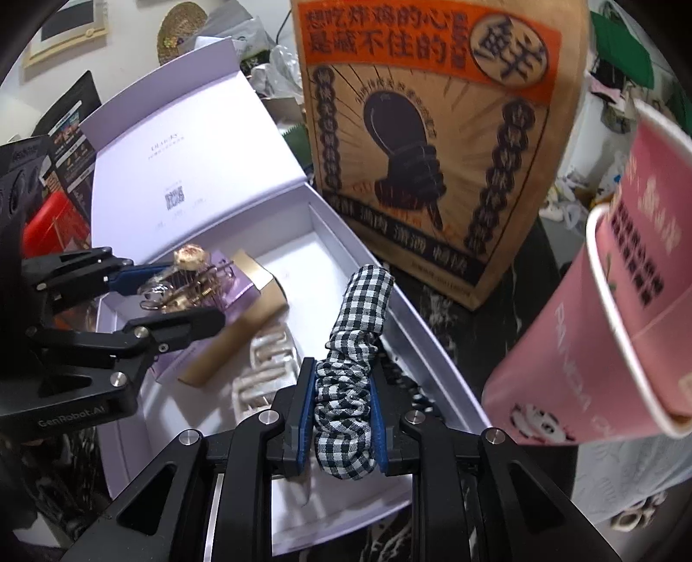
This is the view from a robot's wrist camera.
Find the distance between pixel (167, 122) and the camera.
around 0.208 m
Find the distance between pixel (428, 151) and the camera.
around 0.123 m
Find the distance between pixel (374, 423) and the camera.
around 0.083 m
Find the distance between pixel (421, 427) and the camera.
around 0.073 m
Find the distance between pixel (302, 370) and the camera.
around 0.108 m
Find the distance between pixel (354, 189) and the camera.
around 0.182 m
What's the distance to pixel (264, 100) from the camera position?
around 0.228 m
